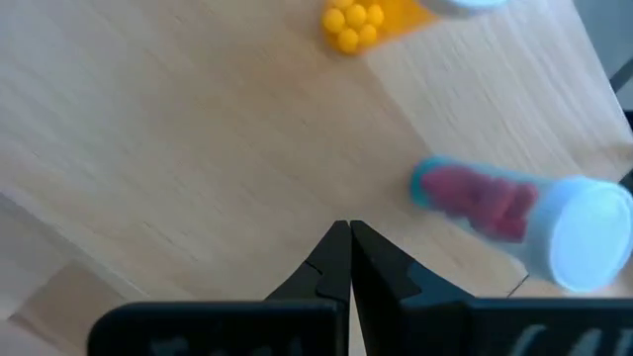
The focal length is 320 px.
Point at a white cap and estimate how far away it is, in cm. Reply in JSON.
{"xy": [579, 241], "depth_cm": 7.4}
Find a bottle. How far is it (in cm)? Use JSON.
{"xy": [557, 222], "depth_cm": 7.1}
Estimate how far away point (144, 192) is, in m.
0.104
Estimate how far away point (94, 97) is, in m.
0.095
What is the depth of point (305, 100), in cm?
11.2
